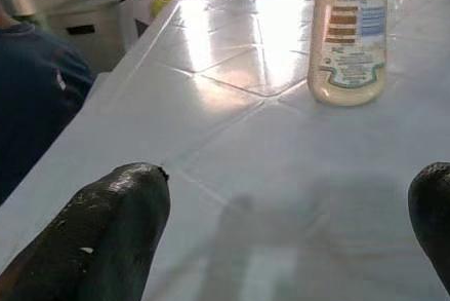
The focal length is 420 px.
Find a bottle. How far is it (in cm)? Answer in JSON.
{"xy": [351, 16], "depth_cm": 28.1}
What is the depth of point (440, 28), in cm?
48.9
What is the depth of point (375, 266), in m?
0.195
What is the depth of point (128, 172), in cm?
9.2
